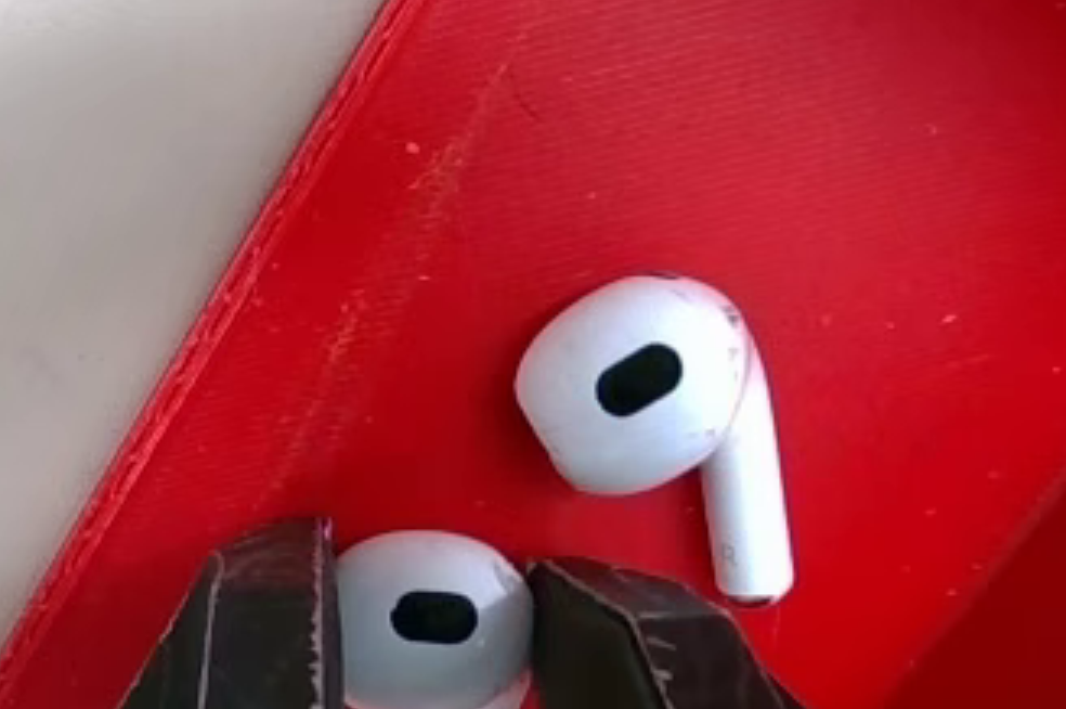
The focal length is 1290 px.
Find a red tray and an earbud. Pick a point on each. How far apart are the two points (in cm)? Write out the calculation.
Red tray: pixel (973, 47), depth ≈ 9.7 cm
Earbud: pixel (641, 388), depth ≈ 9.5 cm
Offset across the image ≈ 3.7 cm
Depth offset = 9.7 − 9.5 = 0.2 cm
Total distance = √(offset across the image² + depth offset²) = √(3.7² + 0.2²) = 3.7 cm
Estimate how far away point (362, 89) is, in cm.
9.2
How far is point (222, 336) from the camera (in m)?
0.097
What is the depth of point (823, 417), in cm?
10.7
